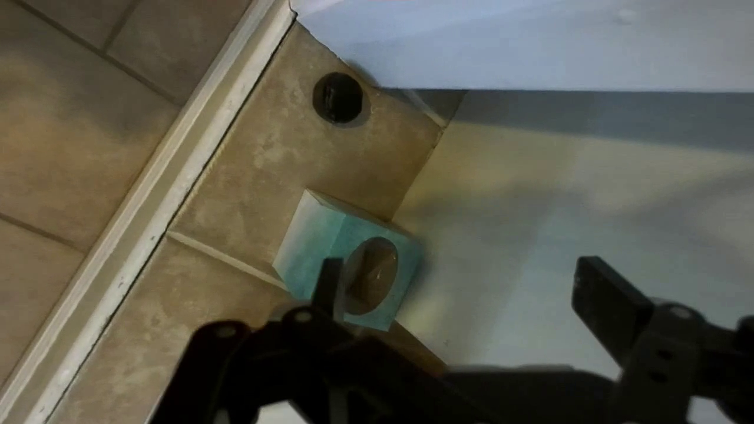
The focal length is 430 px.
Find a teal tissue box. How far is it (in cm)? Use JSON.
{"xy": [333, 230], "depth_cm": 44.6}
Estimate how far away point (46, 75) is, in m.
0.682
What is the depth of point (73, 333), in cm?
52.0
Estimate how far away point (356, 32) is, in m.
0.418
